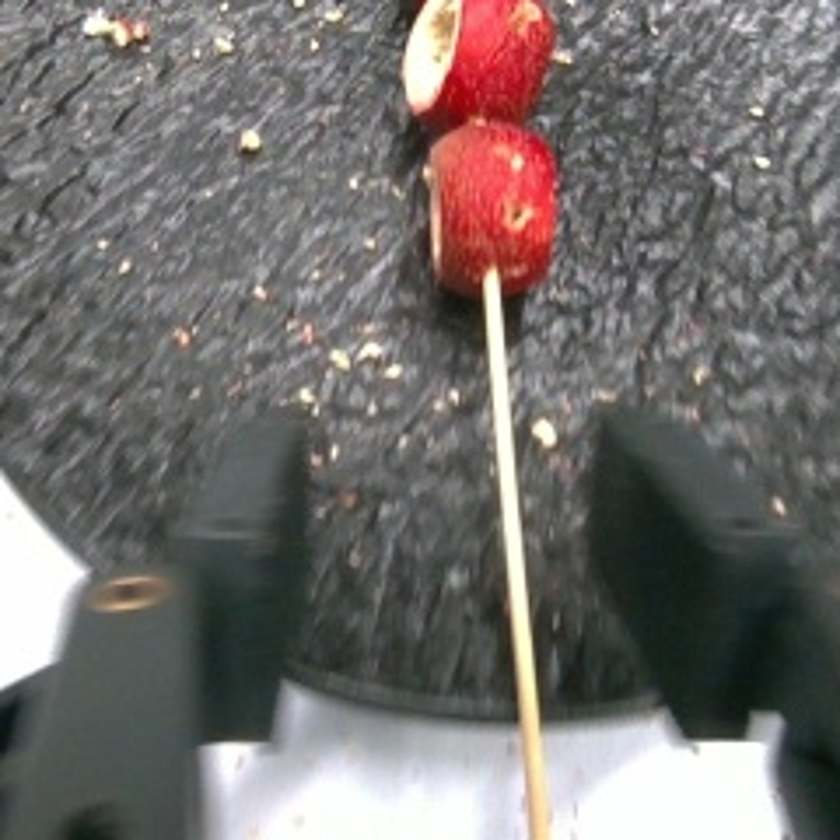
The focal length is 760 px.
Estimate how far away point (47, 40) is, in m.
0.153
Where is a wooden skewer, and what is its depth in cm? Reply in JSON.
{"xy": [526, 705], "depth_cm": 10.5}
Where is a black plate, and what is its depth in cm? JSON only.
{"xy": [785, 299], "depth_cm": 14.7}
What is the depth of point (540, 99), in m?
0.168
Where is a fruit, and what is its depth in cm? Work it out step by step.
Position in the image: (491, 166)
Opposite edges: (432, 208), (554, 208)
Apparent size = 554 − 432 = 122 px
Physical size ≈ 2.0 cm
Depth = focal length × physical size ÷ apparent size = 760 × 2.0 ÷ 122 = 12.5 cm
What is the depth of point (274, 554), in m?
0.075
